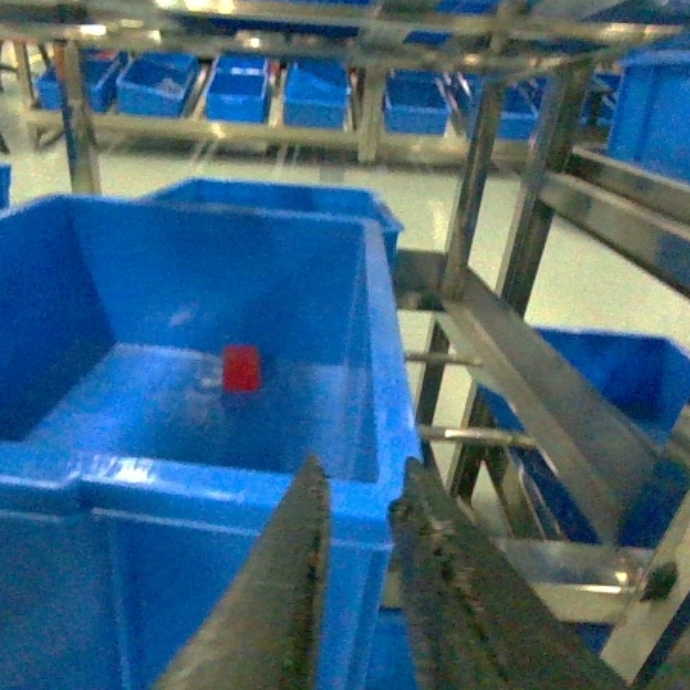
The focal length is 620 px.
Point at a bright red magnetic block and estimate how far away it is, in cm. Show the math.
Pixel: (240, 360)
Endpoints: (241, 345), (241, 392)
Span in pixels = 392 − 345 = 47 px
Real span ≈ 4.9 cm
Depth = focal length × real span / span in pixels = 620 × 4.9 / 47 = 64.6 cm
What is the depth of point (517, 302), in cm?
106.2
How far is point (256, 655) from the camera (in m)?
0.06
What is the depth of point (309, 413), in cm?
59.8
